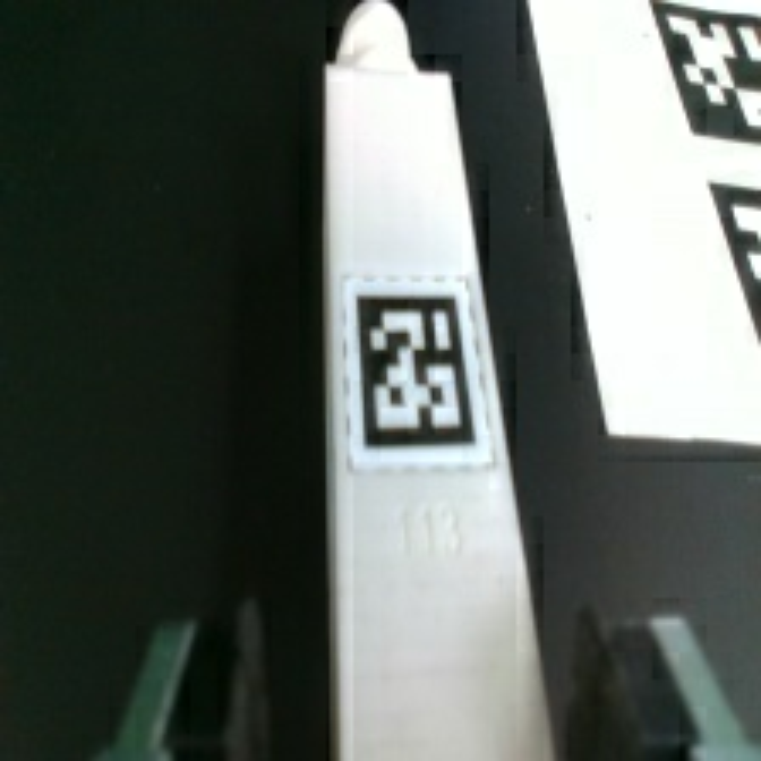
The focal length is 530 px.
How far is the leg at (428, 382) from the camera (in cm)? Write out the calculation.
Actual size ≈ 3.0 cm
Opposite edges: (326, 393), (495, 376)
Apparent size = √((495 − 326)² + (393 − 376)²) = 170 px
Distance from the camera = focal length × actual size ÷ apparent size = 530 × 3.0 ÷ 170 = 9.4 cm
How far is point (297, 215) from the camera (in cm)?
15.0
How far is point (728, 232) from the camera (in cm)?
16.7
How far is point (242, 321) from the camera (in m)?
0.135
